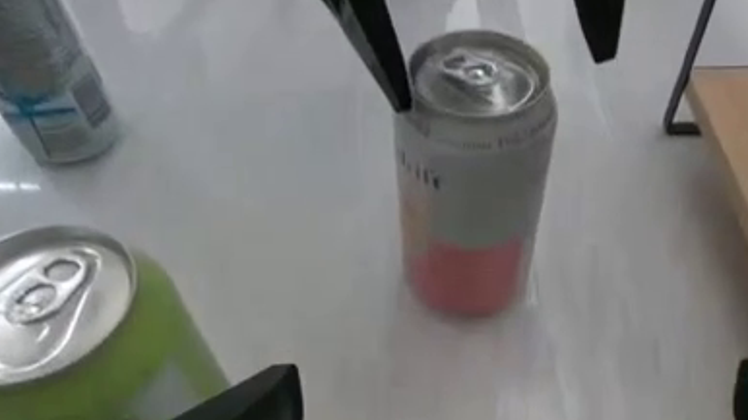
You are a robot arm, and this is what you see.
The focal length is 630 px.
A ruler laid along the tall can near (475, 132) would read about 5.1 inches.
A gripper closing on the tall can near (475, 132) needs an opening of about 2.4 inches.
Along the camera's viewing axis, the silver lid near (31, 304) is 6.8 inches out.
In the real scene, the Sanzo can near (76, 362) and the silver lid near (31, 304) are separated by 1.0 inches, point to point.
